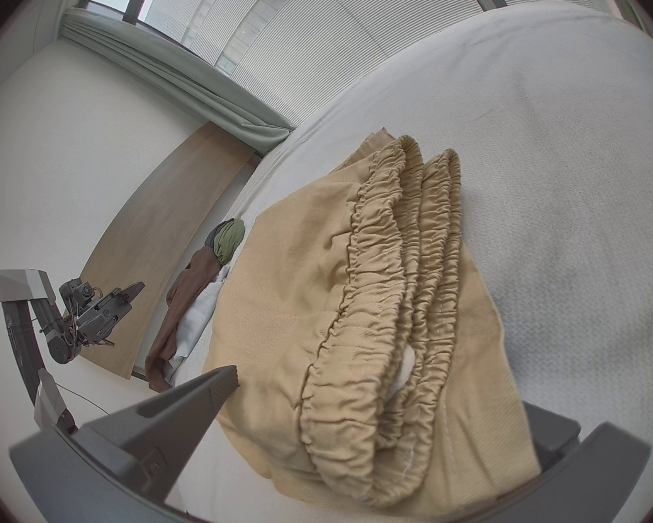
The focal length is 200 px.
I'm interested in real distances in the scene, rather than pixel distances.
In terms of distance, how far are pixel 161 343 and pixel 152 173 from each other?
0.968m

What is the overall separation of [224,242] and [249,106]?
105.3 cm

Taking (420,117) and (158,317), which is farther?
(158,317)

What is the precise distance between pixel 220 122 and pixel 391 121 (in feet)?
4.137

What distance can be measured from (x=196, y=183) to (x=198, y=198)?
9.5 cm

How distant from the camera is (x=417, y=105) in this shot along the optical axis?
0.186m

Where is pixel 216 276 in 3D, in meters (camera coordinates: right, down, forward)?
(-0.251, 0.031, 0.422)

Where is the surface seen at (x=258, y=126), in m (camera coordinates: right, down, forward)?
(-0.407, -0.812, 1.042)

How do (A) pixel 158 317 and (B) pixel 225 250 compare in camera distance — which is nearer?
(B) pixel 225 250

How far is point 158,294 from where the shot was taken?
730mm

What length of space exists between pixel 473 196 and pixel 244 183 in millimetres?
1320

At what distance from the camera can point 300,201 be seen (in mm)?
163

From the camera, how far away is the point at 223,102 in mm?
922

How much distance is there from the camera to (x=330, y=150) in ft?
1.011

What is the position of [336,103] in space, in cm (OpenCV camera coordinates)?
(3.7, -58.4, 63.0)

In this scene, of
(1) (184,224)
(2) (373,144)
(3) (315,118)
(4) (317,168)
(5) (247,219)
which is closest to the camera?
(2) (373,144)

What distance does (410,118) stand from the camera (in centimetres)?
17.8

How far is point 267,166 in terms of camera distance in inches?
31.89

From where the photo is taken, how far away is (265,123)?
1057 millimetres

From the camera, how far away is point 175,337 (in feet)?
1.177

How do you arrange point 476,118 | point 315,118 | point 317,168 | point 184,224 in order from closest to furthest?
point 476,118, point 317,168, point 315,118, point 184,224

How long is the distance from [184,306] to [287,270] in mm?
383
